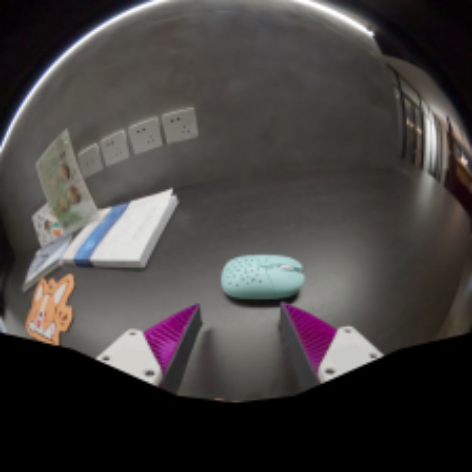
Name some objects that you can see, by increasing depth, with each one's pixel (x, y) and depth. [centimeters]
- mint green computer mouse: [247, 277], 21.1 cm
- white book: [121, 234], 33.1 cm
- white wall socket: [114, 148], 39.5 cm
- white wall socket: [146, 135], 40.3 cm
- white wall socket: [180, 125], 41.0 cm

